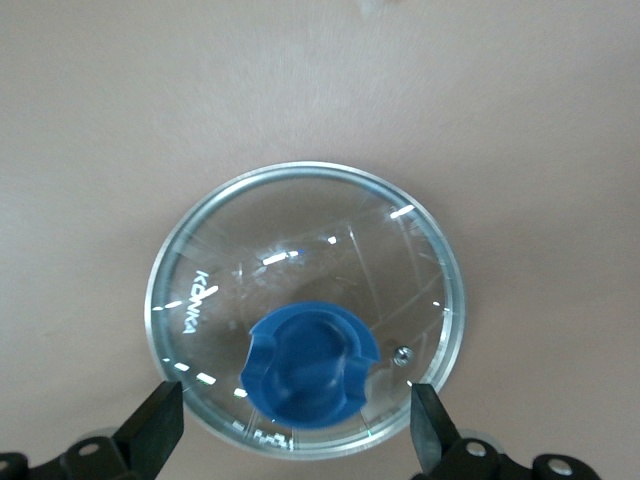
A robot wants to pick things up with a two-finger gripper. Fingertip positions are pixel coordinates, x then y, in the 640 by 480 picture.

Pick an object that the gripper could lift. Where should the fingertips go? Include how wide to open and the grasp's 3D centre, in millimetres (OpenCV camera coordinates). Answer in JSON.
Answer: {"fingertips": [[225, 340], [394, 340]], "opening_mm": 85, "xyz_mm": [-6, 48, 194]}

